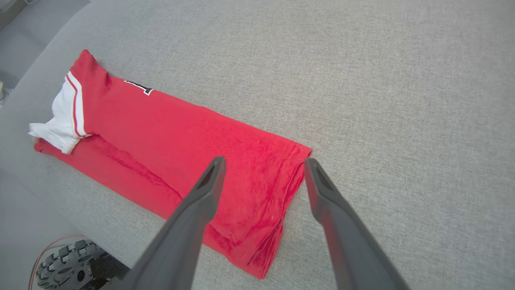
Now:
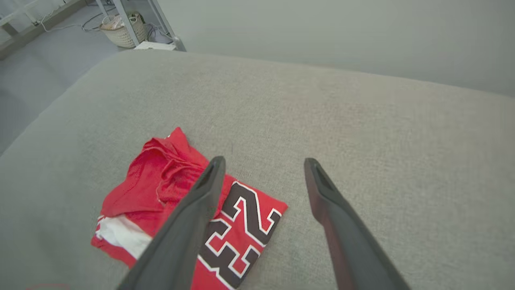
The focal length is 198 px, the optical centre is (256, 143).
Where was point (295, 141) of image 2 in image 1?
[257, 57]
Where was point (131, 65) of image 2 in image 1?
[98, 10]
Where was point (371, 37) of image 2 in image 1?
out of view
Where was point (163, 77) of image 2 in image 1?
[128, 15]
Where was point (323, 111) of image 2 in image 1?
[289, 23]
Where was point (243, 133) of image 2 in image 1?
[205, 57]
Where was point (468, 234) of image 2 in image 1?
[435, 128]
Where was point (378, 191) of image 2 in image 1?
[339, 94]
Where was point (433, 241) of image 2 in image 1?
[393, 137]
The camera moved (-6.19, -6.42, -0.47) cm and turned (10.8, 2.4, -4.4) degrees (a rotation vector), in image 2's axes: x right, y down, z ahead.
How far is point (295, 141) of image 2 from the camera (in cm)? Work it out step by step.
Same point in image 1: (257, 57)
Lens distortion: small
With the camera's turn undone = (257, 57) rotated by (-10.8, -2.4, 4.4) degrees = (254, 98)
Parallax in y = 98 − 141 = -43 px
Pixels from centre = 98 − 143 = -45 px
Depth = (focal length × move down − pixels from centre × move ahead) ÷ parallax = (198 × (-6.42) − (-45) × (-0.47)) ÷ (-43) = (-1271.16 − 21.15) ÷ (-43) = -1292.31 ÷ (-43) = 30.1 cm
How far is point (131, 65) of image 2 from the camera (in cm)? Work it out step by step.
Same point in image 1: (98, 10)
Lens distortion: too large to triangulate
Estimated depth ≈ 52.8 cm
